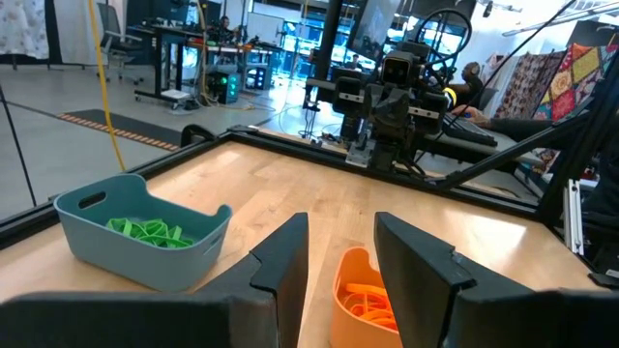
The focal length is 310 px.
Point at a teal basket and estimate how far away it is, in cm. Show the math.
Pixel: (166, 269)
Opposite edges: (54, 201), (217, 256)
Span in the image = √((217 - 54)² + (256 - 201)²) = 172 px
Physical span ≈ 15.8 cm
Depth = focal length · physical span / span in the image = 310 · 15.8 / 172 = 28.5 cm
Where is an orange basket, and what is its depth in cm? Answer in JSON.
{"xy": [355, 333], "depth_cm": 24.1}
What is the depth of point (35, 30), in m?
4.006
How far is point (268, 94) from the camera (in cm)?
465.3
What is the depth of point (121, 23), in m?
4.033
